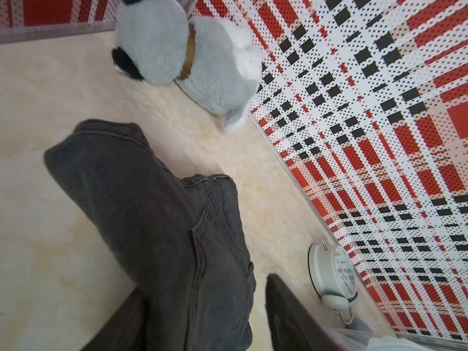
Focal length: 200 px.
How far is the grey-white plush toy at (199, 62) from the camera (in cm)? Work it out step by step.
Real size ≈ 22.6 cm
Endpoints: (116, 31), (258, 85)
Size in the image = √((258 - 116)² + (85 - 31)²) = 152 px
Depth = focal length · real size / size in the image = 200 · 22.6 / 152 = 29.7 cm
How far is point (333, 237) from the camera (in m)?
0.62
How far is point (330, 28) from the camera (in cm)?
38.3
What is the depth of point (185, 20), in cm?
28.6
